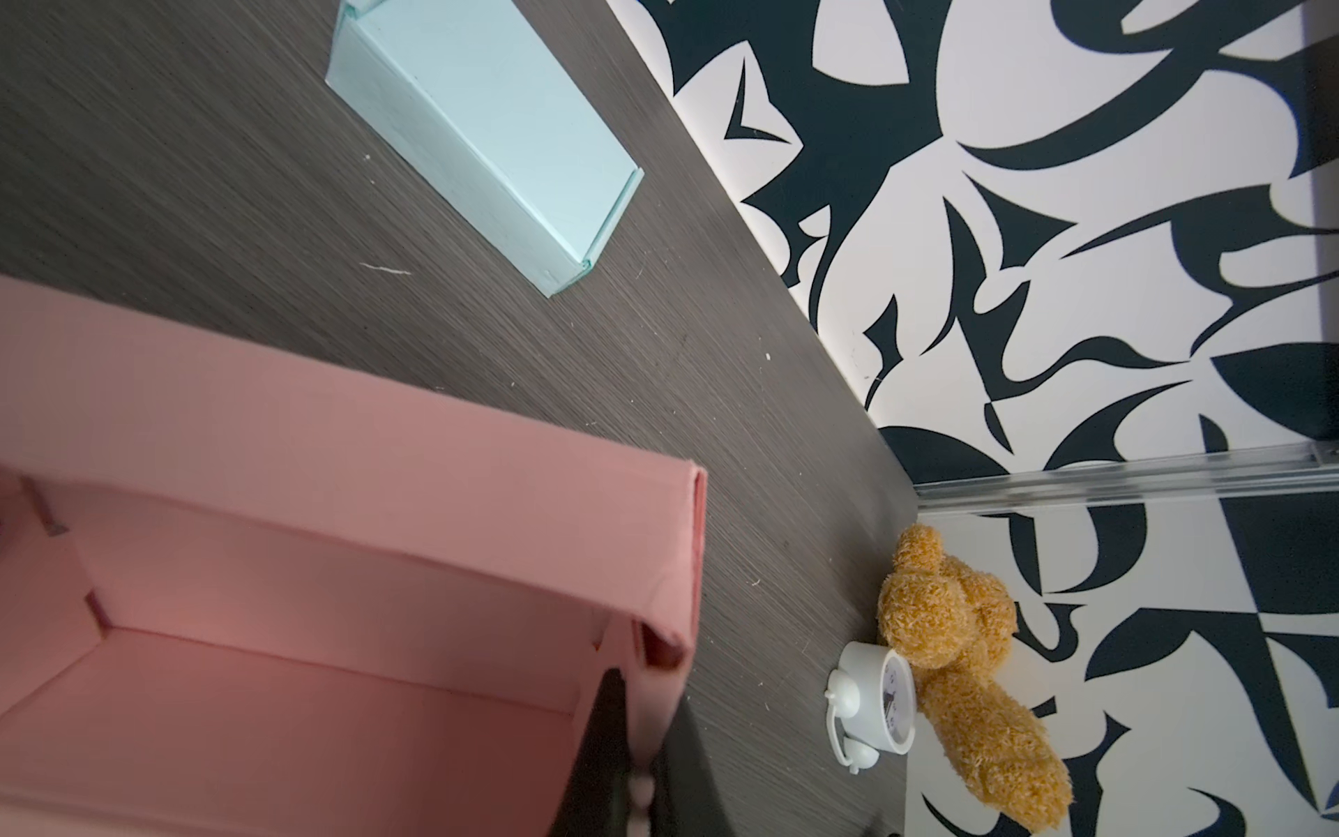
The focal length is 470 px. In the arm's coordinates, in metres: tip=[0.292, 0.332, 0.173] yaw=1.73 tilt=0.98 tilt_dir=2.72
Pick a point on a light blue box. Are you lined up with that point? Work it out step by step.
Light blue box: at (448, 74)
Where the gripper would land if it went straight down: (407, 629)
Offset right in the image ≈ -0.026 m, ignoring height (the point only appears right of the landing spot because of the viewpoint)
Offset up in the image ≈ 0.249 m
Image right, in the arm's axes = (cos(yaw), sin(yaw)) = (cos(1.73), sin(1.73)) = (-0.159, 0.987)
Image up, in the arm's axes = (-sin(yaw), cos(yaw)) = (-0.987, -0.159)
Move = offset right * image right + offset up * image up = -0.026 * (-0.159, 0.987) + 0.249 * (-0.987, -0.159) = (-0.242, -0.065) m
Target = tip + move = (0.292, 0.332) + (-0.242, -0.065) = (0.050, 0.267) m
Length of the move = sqrt((-0.242)^2 + (-0.065)^2) = 0.251 m
Lined up (within 0.02 m)? 0.251 >= 0.02, so no
